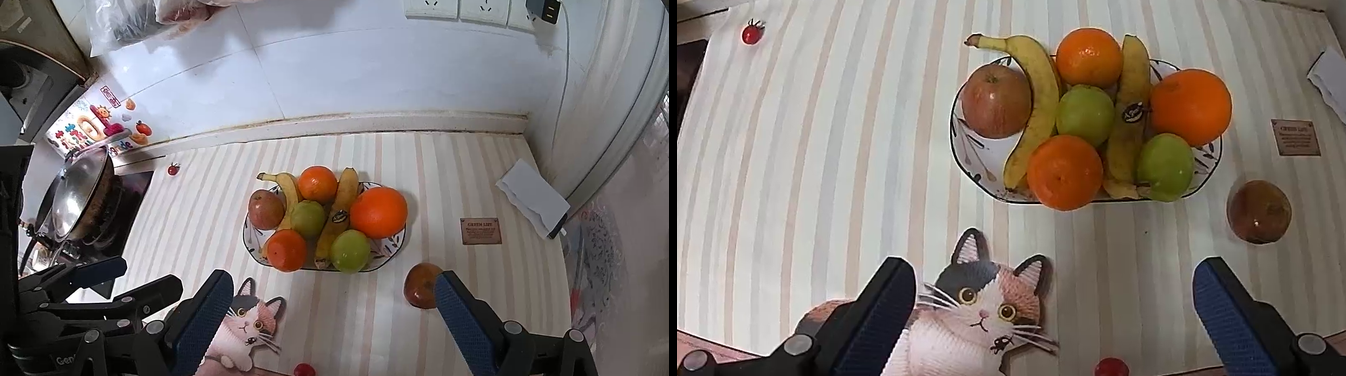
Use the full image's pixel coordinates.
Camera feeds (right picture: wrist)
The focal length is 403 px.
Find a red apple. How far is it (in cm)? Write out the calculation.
Pixel: (995, 99)
Edge pixels: (988, 65), (1004, 138)
Size in pixels = √((1004 - 988)² + (138 - 65)²) = 75 px
Real size ≈ 6.8 cm
Distance = focal length × real size / size in pixels = 403 × 6.8 / 75 = 36.5 cm
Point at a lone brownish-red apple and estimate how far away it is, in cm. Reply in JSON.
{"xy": [1258, 211], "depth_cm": 35.2}
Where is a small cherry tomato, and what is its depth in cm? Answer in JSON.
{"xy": [1111, 373], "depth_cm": 31.4}
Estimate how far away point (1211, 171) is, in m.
0.386
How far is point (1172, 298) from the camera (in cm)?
36.3
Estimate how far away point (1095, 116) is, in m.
0.352
